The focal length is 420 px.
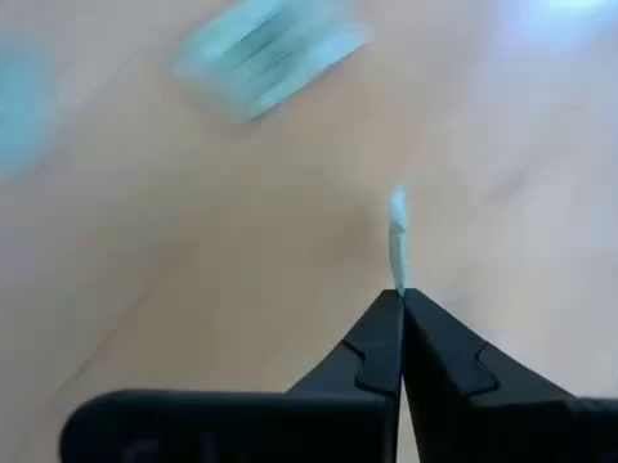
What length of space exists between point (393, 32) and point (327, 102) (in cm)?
4.6

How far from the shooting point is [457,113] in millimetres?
184

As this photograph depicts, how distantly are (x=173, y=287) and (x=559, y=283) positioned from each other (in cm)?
19.0

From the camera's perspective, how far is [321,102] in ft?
0.513

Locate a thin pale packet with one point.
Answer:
[401,238]

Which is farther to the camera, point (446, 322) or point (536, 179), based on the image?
point (536, 179)

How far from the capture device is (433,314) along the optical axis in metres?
0.086

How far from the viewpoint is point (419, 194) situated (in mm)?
173

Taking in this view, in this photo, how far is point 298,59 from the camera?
0.151 metres

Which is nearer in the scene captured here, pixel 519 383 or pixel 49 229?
pixel 519 383

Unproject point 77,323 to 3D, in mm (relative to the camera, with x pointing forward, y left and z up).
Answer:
(122, 64, -26)

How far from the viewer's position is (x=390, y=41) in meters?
0.170

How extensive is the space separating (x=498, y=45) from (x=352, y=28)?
0.084 metres

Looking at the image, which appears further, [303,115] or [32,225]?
[303,115]

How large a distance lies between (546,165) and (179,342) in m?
0.193

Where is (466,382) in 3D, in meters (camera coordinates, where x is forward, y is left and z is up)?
(0.058, -0.023, -0.022)

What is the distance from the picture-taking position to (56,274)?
121 millimetres

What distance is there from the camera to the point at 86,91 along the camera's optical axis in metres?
0.126
